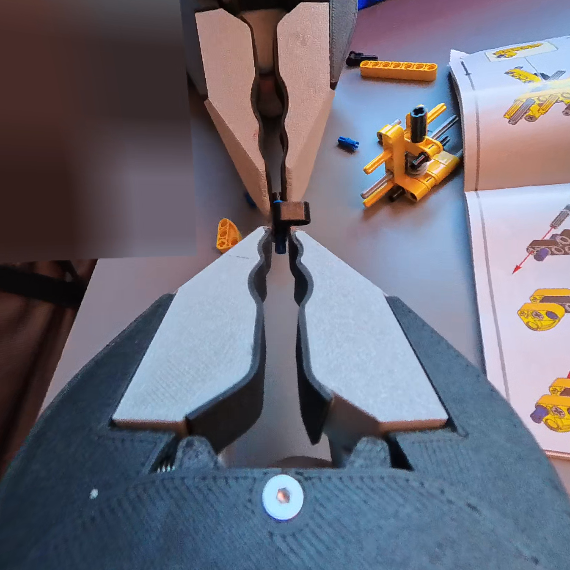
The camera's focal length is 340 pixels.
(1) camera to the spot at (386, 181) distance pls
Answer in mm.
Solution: 186
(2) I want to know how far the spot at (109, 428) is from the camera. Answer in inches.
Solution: 2.5
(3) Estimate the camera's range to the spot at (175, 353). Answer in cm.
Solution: 7.8
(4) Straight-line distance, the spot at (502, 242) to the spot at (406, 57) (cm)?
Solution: 17.1
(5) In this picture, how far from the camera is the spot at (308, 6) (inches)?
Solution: 5.9
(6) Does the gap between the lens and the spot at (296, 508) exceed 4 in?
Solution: no
